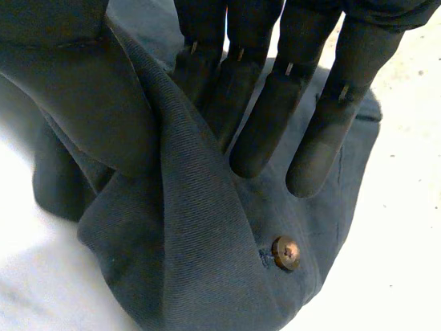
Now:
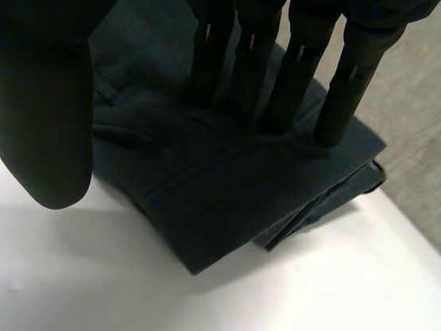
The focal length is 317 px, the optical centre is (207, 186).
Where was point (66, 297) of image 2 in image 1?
out of view
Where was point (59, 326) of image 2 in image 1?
out of view
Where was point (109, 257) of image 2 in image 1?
out of view
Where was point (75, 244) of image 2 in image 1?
out of view
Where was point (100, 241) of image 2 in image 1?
out of view
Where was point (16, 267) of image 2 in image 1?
out of view
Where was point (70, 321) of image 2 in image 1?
out of view
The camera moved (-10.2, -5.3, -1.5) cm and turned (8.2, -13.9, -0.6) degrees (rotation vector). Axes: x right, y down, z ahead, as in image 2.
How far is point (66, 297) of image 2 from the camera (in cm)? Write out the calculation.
Match in image 1: out of view, so can't triangulate
Depth by eye ≈ 23.7 cm
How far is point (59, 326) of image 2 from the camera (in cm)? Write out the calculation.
Match in image 1: out of view, so can't triangulate
Depth by eye ≈ 22.2 cm
